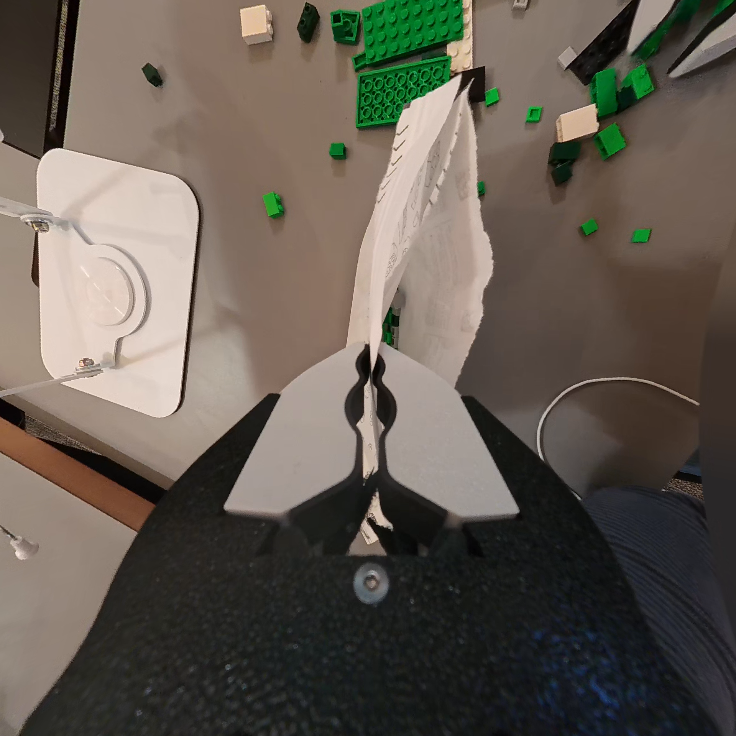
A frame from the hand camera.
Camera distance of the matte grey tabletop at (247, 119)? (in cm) Around 24.2 cm.
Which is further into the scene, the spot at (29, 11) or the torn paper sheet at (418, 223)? I'd go with the spot at (29, 11).
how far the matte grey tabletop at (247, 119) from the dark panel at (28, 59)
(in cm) Somewhere around 21.1 cm.
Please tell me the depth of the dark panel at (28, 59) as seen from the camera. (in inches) 10.5 in or so.
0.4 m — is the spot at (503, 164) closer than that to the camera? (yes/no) Yes.
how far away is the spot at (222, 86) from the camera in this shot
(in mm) Its depth is about 240 mm.
